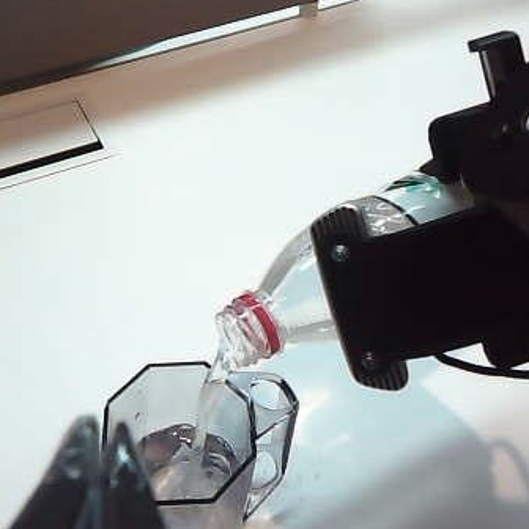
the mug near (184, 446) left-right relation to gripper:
Right
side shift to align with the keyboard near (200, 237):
Not in the image
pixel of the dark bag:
Dark bag not found
